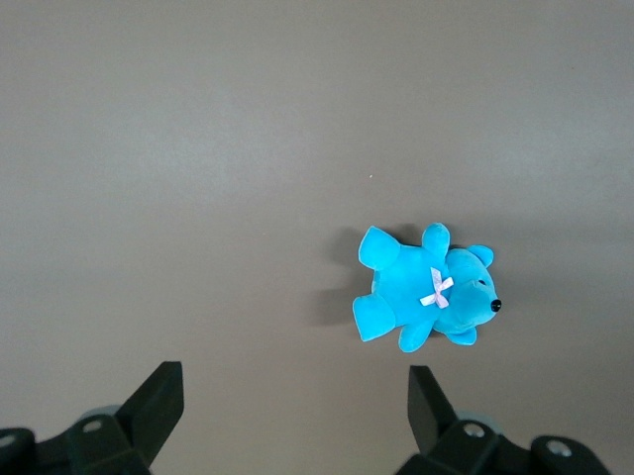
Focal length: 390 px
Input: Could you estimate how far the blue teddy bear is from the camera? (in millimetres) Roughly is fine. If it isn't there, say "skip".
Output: 507 millimetres
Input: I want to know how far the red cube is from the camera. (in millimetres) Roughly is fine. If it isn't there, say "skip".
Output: skip
